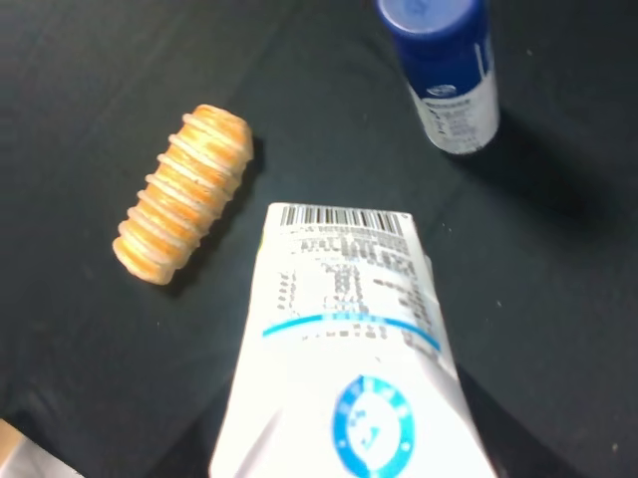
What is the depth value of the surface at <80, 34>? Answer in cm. 49.2cm
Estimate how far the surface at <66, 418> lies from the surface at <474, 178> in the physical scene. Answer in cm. 35.4cm
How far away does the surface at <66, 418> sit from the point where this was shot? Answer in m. 0.462m
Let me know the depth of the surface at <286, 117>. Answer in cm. 43.9cm
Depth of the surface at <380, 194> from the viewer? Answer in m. 0.433m
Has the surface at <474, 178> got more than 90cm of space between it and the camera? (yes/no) no
